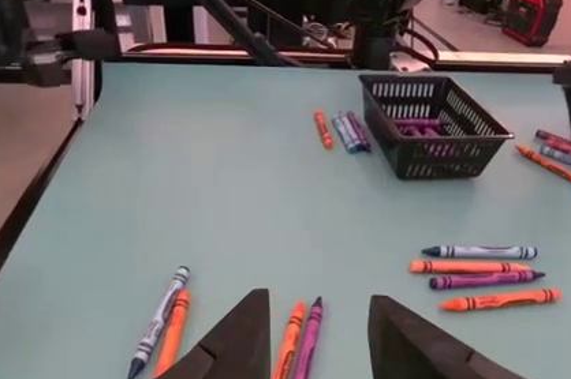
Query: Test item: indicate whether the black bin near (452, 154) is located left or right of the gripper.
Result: Right
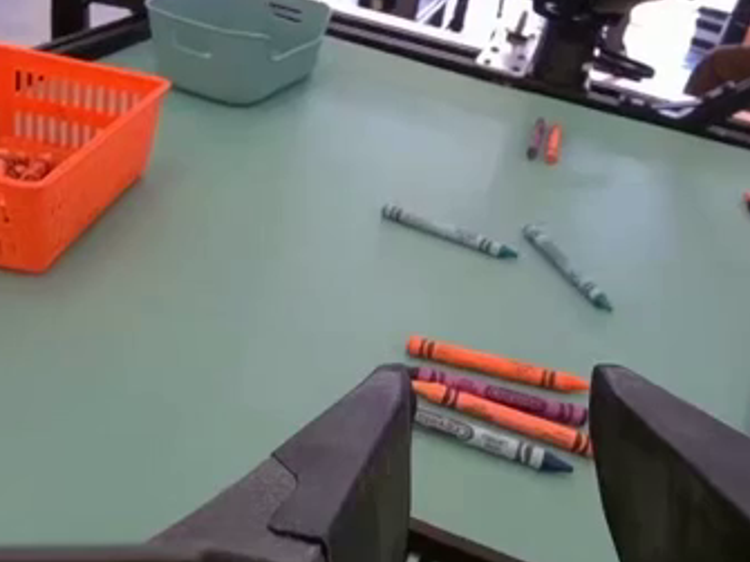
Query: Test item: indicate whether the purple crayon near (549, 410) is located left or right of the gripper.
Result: Right
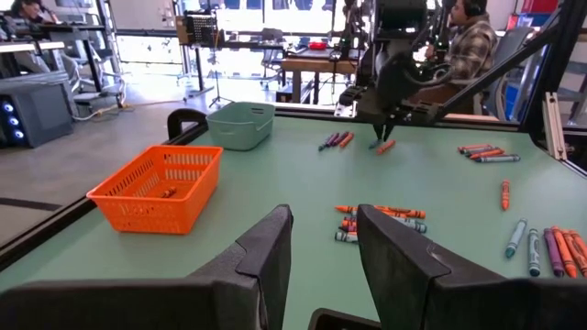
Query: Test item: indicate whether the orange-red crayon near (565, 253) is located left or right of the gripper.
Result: Right
